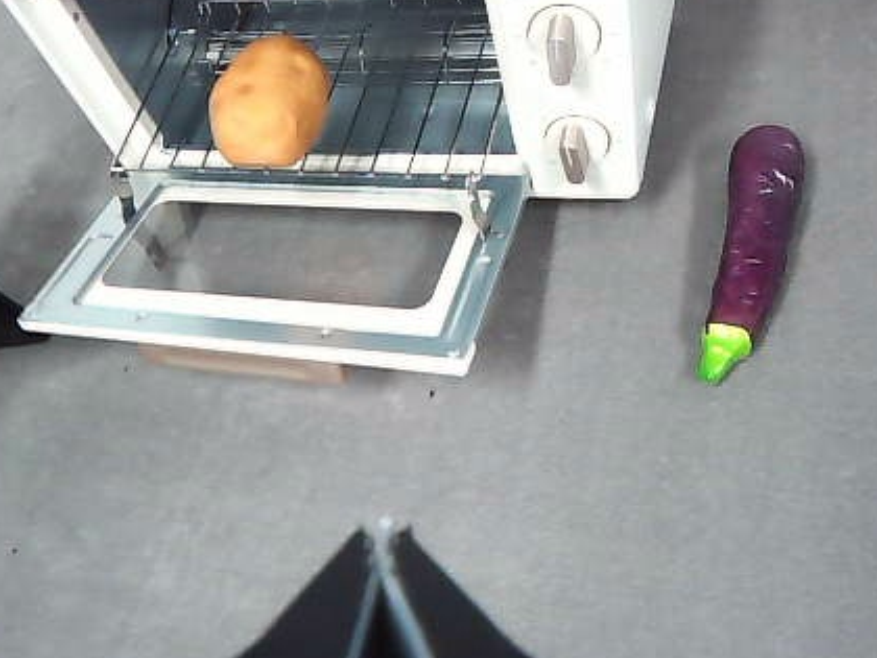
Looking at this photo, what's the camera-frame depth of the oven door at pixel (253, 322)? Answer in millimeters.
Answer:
565 mm.
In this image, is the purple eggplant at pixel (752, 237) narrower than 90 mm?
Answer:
Yes.
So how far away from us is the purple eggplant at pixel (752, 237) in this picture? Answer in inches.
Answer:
20.8 in.
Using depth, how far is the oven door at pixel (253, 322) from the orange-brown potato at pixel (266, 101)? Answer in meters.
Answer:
0.128 m.
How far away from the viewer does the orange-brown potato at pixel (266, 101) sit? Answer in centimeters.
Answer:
52.9 cm.
